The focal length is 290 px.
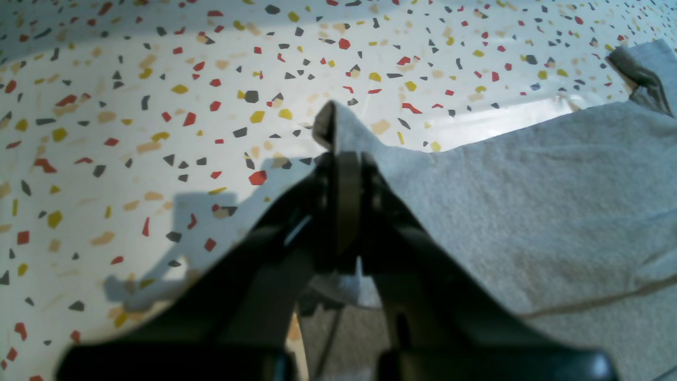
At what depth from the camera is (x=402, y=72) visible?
0.290m

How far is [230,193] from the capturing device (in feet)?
0.739

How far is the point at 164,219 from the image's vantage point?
0.701 feet

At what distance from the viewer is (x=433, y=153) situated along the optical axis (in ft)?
0.825

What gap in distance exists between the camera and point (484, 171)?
0.802ft

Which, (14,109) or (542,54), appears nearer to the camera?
(14,109)

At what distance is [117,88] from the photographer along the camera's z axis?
0.814 ft

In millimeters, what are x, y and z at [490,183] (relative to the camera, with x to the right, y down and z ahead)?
(122, -8, 240)

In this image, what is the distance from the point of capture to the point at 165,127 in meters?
0.239

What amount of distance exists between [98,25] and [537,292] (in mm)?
446

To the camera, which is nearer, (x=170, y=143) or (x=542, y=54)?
(x=170, y=143)

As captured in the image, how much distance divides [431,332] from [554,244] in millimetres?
218

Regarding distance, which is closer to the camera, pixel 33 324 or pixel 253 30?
pixel 33 324

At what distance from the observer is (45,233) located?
0.201m

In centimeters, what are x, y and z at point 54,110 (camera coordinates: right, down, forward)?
(-24.1, -6.9, 23.4)

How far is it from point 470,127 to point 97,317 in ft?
1.084

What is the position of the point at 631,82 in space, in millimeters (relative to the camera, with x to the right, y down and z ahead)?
(331, -127, 324)

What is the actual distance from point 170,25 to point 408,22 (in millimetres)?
245

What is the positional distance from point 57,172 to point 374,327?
0.864 ft

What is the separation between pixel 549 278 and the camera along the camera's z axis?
212 mm

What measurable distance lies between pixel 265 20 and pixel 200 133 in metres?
0.143
